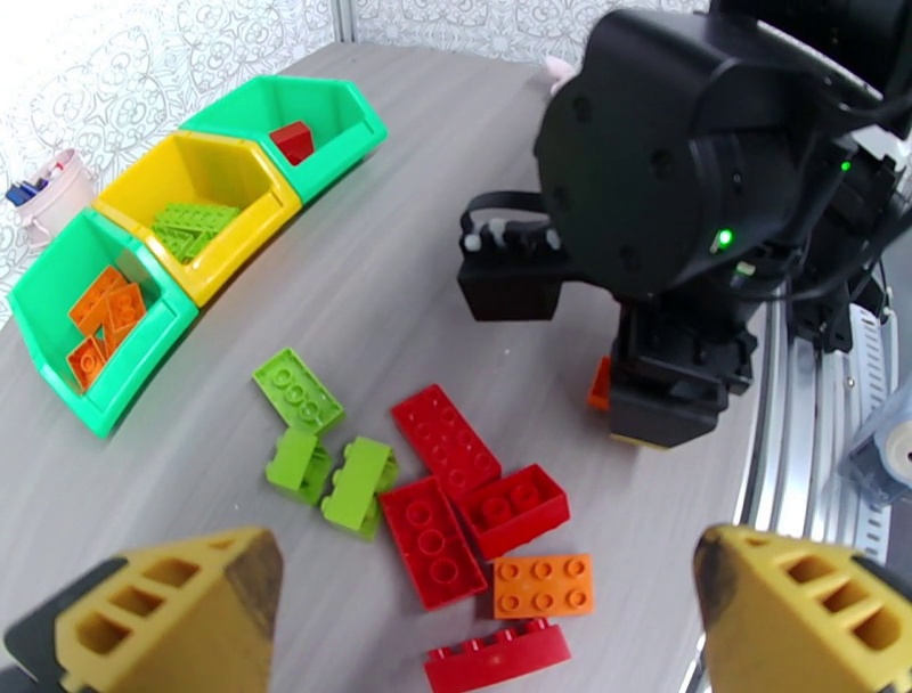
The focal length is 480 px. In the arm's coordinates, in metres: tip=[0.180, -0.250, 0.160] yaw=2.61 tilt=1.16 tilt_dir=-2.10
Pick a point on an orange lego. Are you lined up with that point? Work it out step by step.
Orange lego: pixel (539, 586)
Going straight down, the gripper lands at: (481, 617)
Offset right in the picture ≈ 0.028 m
Offset up in the picture ≈ 0.014 m
Picture right, in the arm's axes = (cos(yaw), sin(yaw)) = (cos(2.61), sin(2.61)) = (-0.862, 0.507)
Picture up, in the arm's axes = (-sin(yaw), cos(yaw)) = (-0.507, -0.862)
Move = offset right × picture right + offset up × picture up = 0.028 × (-0.862, 0.507) + 0.014 × (-0.507, -0.862) = (-0.031, 0.002) m
Goal = tip + move = (0.180, -0.250) + (-0.031, 0.002) = (0.149, -0.248) m
Distance to move = √((-0.031)² + 0.002²) = 0.031 m
Lined up (within 0.02 m)? 0.031 ≥ 0.02, so no
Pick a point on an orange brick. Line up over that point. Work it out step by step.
Orange brick: pixel (87, 359)
Going straight down, the gripper lands at: (481, 617)
Offset right in the picture ≈ -0.307 m
Offset up in the picture ≈ 0.136 m
Picture right, in the arm's axes = (cos(yaw), sin(yaw)) = (cos(2.61), sin(2.61)) = (-0.862, 0.507)
Picture up, in the arm's axes = (-sin(yaw), cos(yaw)) = (-0.507, -0.862)
Move = offset right × picture right + offset up × picture up = -0.307 × (-0.862, 0.507) + 0.136 × (-0.507, -0.862) = (0.196, -0.273) m
Goal = tip + move = (0.180, -0.250) + (0.196, -0.273) = (0.376, -0.523) m
Distance to move = √(0.196² + (-0.273)²) = 0.336 m
Lined up to begin with (within 0.02 m)? 0.336 ≥ 0.02, so no
